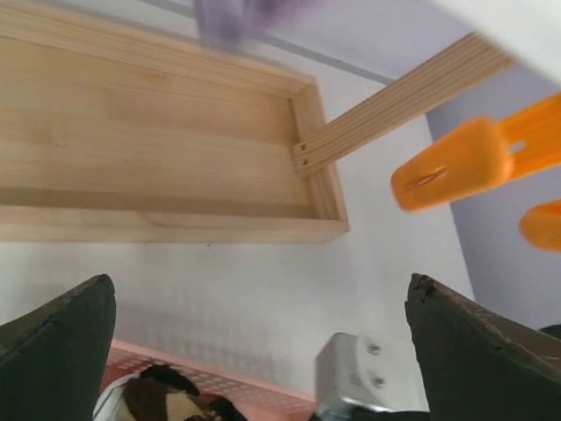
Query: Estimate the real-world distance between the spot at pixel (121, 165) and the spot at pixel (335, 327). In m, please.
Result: It's about 0.334m.
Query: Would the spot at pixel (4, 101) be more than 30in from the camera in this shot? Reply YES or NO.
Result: NO.
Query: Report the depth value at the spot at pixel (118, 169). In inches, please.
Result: 21.0in.
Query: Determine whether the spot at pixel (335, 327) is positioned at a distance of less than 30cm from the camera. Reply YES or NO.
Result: NO.
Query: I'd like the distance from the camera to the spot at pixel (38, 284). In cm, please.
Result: Its depth is about 44.7cm.
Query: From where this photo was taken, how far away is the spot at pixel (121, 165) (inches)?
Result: Around 21.1in.
